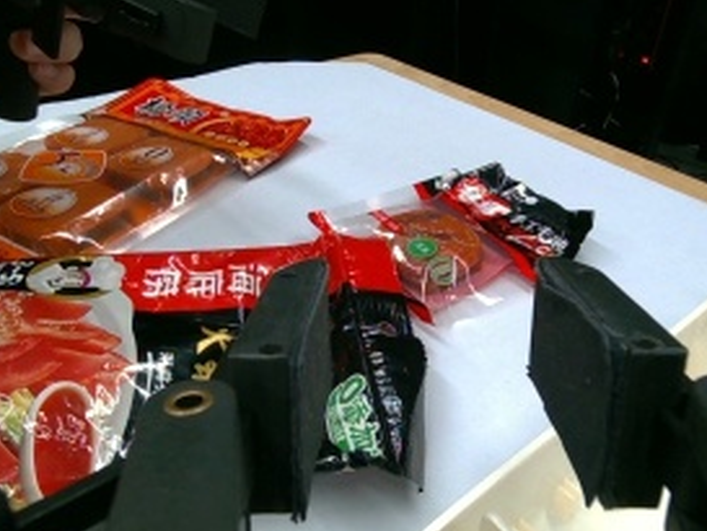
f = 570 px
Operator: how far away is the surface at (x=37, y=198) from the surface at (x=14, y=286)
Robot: 111 mm
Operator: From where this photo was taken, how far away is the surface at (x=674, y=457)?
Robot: 68 mm
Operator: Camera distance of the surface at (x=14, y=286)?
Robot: 263 mm
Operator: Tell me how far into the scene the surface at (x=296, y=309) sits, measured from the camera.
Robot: 83 mm
